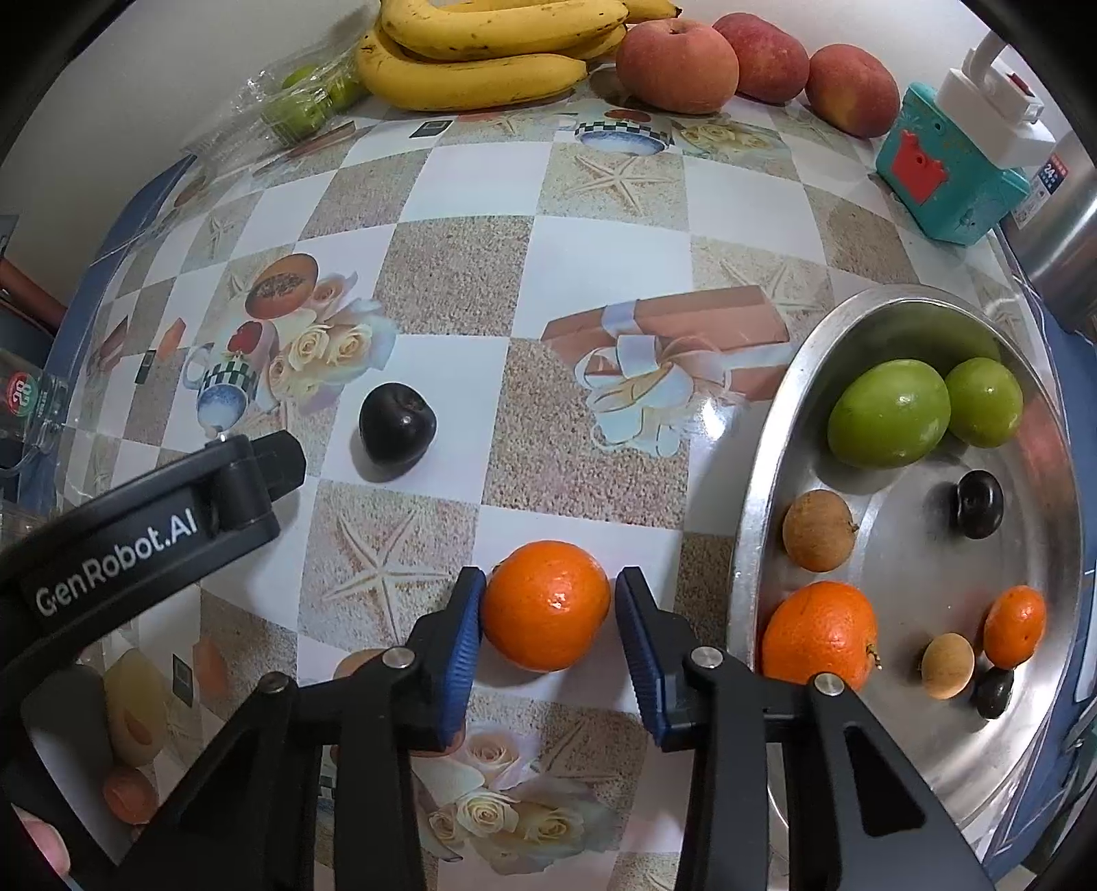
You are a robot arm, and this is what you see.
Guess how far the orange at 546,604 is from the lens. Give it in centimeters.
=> about 9.6 centimeters
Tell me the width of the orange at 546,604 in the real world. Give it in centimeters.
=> about 3.1 centimeters
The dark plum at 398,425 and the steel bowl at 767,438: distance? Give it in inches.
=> about 4.2 inches
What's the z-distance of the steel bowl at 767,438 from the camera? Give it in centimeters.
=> about 9.9 centimeters
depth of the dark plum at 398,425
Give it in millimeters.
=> about 125 millimeters
